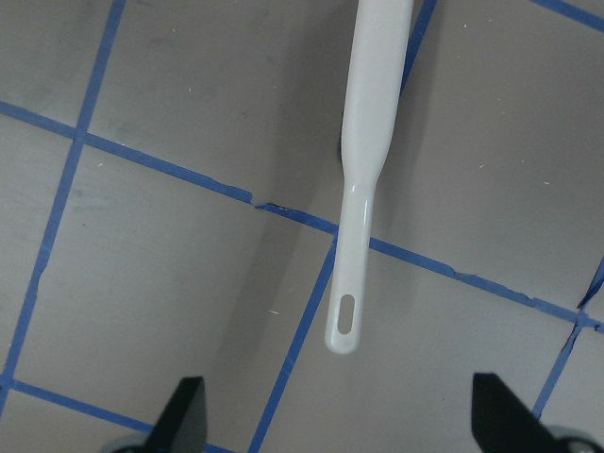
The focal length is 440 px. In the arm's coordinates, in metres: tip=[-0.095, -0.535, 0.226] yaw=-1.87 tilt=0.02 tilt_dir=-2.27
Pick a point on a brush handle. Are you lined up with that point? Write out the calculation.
Brush handle: pixel (346, 297)
Where the gripper would land: (313, 265)
Gap right in the picture: about 0.021 m
Gap up in the picture: about -0.007 m
Picture right, in the arm's axes = (cos(yaw), sin(yaw)) = (cos(-1.87), sin(-1.87)) = (-0.295, -0.956)
Picture up, in the arm's axes = (-sin(yaw), cos(yaw)) = (0.956, -0.295)
Move = gap right * picture right + gap up * picture up = 0.021 * (-0.295, -0.956) + (-0.007) * (0.956, -0.295) = (-0.013, -0.018) m
Target = tip + move = (-0.095, -0.535) + (-0.013, -0.018) = (-0.108, -0.553) m
Distance to move = sqrt((-0.013)^2 + (-0.018)^2) = 0.022 m
Lined up (within 0.02 m)? 0.022 >= 0.02, so no
